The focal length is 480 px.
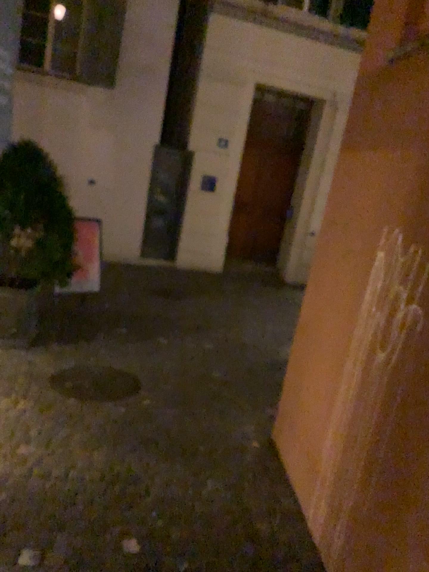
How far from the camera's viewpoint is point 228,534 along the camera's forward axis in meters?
2.51

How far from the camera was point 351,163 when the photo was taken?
9.19 feet

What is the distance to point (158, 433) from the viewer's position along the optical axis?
3.35m

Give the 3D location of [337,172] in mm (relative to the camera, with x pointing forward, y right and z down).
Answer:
(2977, 763, -664)

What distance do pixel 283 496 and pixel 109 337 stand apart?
268 cm

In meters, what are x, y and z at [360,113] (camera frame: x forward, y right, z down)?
(2.78, 0.84, -0.96)

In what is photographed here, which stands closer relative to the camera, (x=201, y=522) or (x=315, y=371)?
(x=201, y=522)

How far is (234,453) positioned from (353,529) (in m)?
1.21

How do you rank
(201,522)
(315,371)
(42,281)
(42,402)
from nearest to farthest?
(201,522) → (315,371) → (42,402) → (42,281)

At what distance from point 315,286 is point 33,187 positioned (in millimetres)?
2619

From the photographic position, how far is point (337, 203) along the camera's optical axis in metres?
2.95

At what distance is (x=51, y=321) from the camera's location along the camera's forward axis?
4809mm

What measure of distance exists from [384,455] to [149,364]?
2.91 m

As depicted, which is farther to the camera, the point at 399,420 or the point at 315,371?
the point at 315,371

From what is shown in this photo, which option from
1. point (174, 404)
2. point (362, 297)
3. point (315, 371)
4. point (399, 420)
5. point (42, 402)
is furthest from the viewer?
point (174, 404)

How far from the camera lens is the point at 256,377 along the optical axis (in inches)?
185

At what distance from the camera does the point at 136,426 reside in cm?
338

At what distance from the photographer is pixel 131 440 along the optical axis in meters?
3.20

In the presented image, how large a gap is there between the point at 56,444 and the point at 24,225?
2.05m

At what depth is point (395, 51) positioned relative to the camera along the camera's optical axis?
2488 millimetres

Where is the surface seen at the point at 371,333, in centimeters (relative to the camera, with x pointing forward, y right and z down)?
(225, 73, 25)

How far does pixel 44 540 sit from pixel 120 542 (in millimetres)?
353
